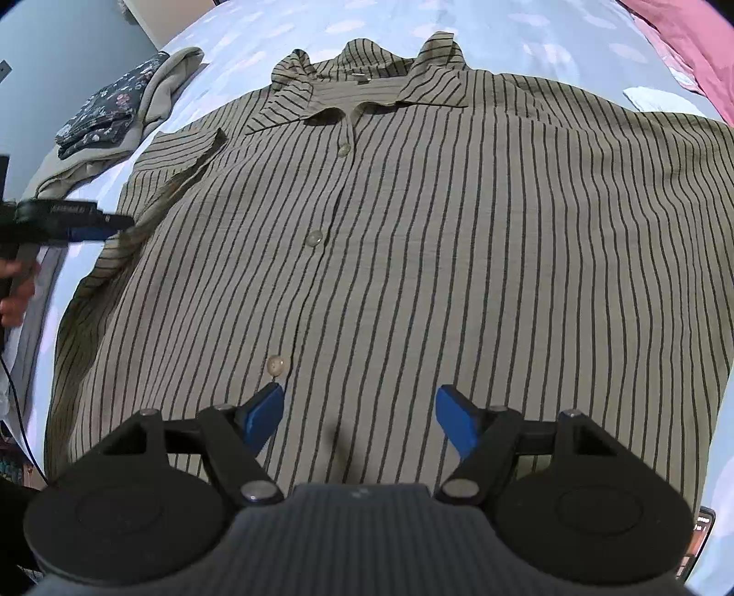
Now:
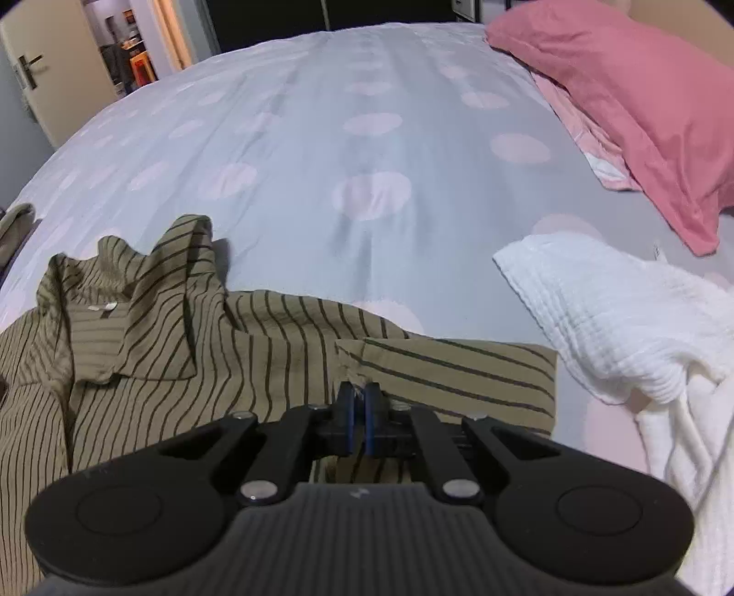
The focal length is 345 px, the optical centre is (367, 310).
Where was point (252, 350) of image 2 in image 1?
[512, 93]
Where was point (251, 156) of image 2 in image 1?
[447, 20]
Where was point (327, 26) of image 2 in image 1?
out of view
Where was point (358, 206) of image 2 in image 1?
[540, 55]
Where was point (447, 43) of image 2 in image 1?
out of view
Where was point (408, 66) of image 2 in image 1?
out of view
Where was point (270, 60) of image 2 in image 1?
out of view
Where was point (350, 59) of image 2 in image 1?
out of view
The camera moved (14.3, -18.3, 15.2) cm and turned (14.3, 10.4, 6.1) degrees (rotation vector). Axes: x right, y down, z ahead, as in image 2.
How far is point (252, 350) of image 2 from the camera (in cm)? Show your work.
In image 1: (512, 93)
Lens distortion: too large to triangulate
Estimated depth ≈ 20.2 cm
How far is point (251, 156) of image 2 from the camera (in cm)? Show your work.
In image 1: (447, 20)
Lens distortion: too large to triangulate
Estimated depth ≈ 37.6 cm
